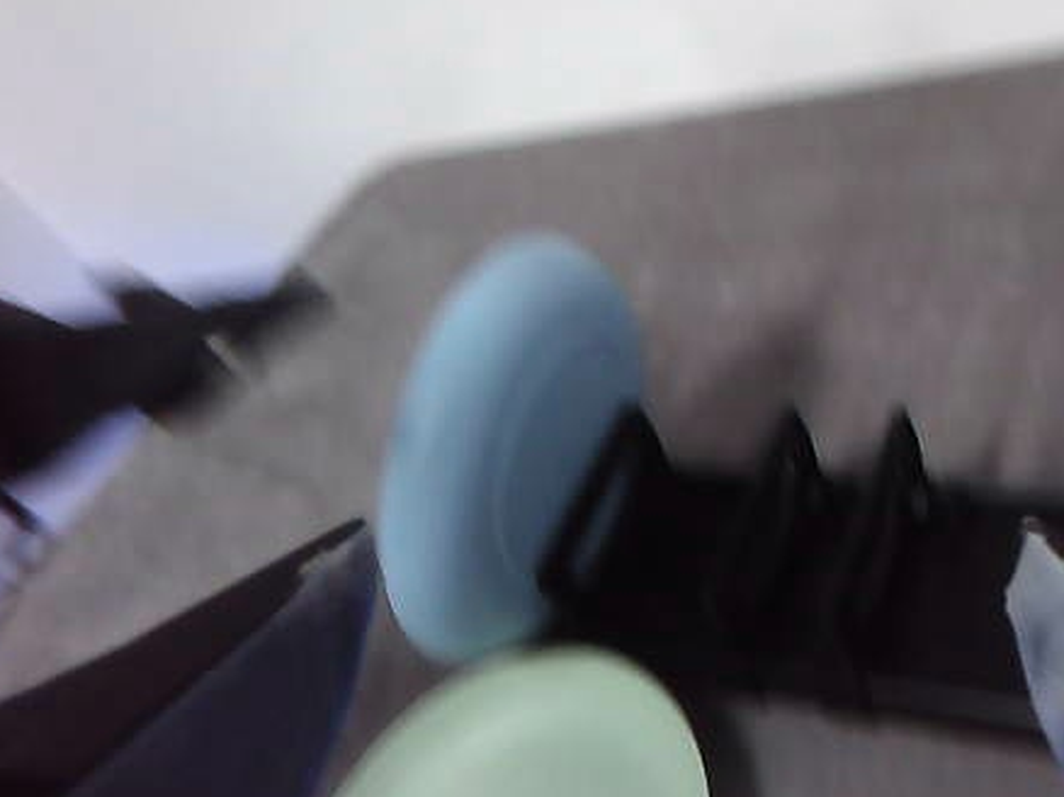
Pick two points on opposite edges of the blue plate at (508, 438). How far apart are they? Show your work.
True span: about 18.4 cm
Opposite edges: (416, 644), (581, 249)
Span in the image = sqrt((581 - 416)^2 + (644 - 249)^2) = 428 px
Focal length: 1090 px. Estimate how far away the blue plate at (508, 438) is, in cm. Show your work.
Distance from the camera = focal length * true span / span in the image = 1090 * 18.4 / 428 = 46.9 cm
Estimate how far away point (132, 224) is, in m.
1.33
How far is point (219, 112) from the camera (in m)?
1.11
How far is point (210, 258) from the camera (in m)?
1.33
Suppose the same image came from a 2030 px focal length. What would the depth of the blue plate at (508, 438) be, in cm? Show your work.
Distance from the camera = focal length * true span / span in the image = 2030 * 18.4 / 428 = 87.3 cm
